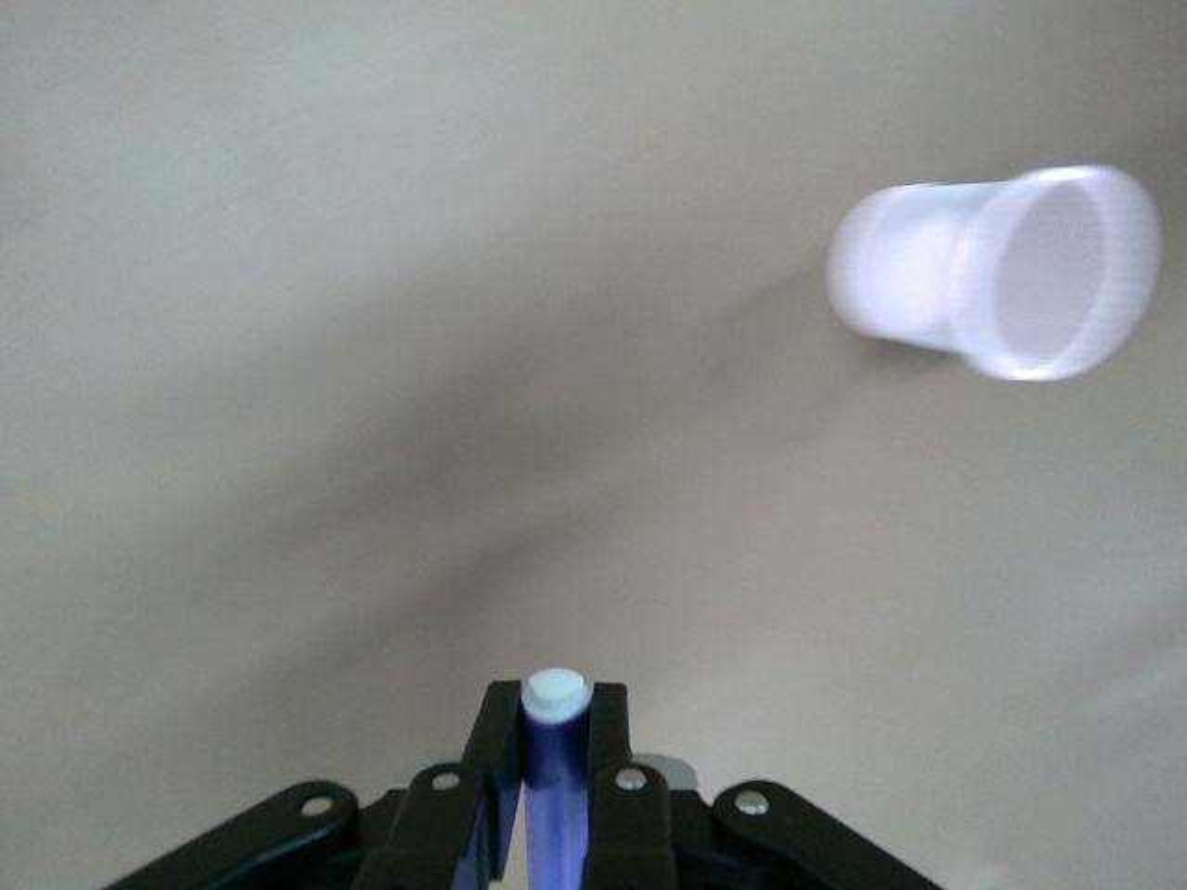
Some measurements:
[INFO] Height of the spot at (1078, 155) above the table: 0.0 centimeters.
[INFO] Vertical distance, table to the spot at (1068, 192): 7.8 centimeters.
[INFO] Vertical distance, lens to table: 34.6 centimeters.
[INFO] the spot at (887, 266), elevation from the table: 4.1 centimeters.
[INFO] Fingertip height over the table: 21.1 centimeters.
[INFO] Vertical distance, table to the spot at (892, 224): 3.3 centimeters.
